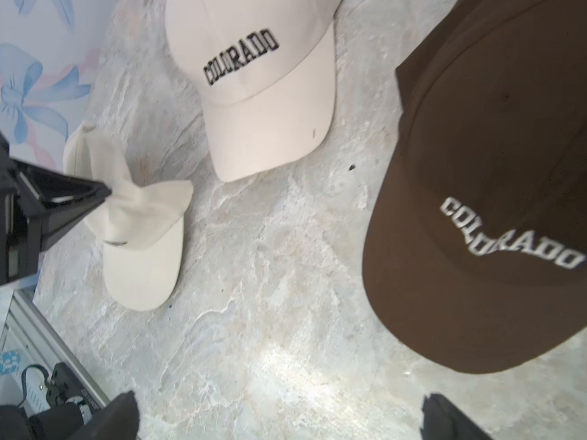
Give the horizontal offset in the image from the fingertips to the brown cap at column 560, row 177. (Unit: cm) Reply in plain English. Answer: About 11cm right.
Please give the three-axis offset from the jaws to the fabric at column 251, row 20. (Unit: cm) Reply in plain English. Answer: It's 3cm left, 13cm up and 26cm forward.
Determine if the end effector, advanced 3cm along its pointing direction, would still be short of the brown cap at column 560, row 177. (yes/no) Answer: Yes
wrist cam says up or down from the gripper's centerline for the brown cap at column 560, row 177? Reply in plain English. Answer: Up from the camera's view.
